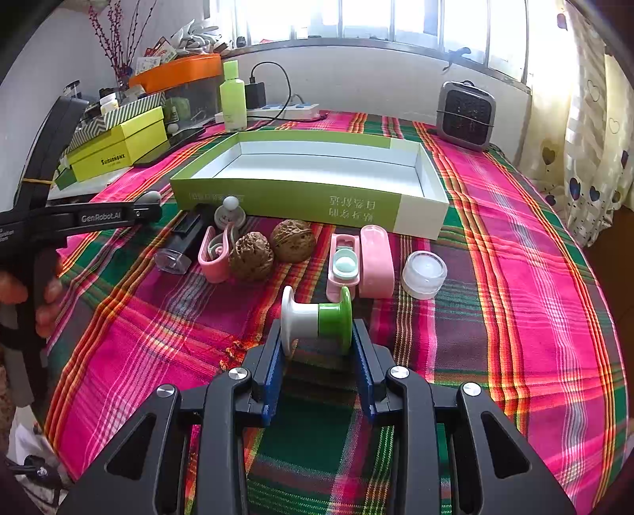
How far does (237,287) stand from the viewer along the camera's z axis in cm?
15.0

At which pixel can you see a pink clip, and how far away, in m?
(216, 254), 0.158 m

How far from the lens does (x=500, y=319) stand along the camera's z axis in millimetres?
125

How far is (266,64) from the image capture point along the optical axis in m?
0.53

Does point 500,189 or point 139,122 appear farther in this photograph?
point 139,122

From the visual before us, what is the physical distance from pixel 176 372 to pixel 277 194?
14.2cm

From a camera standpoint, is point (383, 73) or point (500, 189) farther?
point (383, 73)

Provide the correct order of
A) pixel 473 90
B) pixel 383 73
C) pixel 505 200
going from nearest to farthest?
pixel 505 200 → pixel 473 90 → pixel 383 73

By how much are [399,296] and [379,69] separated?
65.6 centimetres

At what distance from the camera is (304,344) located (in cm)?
12.4

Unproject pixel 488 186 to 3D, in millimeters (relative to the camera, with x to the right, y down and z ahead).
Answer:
(236, -108, 257)

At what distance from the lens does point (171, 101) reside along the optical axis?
475 mm

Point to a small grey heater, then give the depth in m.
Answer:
[467,115], 0.328 m

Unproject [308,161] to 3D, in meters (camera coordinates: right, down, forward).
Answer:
(-0.008, -0.126, 0.277)

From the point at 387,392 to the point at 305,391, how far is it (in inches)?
1.86

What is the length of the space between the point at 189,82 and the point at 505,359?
78.2 centimetres

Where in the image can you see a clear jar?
[423,273]

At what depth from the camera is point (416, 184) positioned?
23.8 centimetres

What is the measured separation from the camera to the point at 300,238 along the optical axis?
0.15m

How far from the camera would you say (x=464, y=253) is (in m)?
0.17
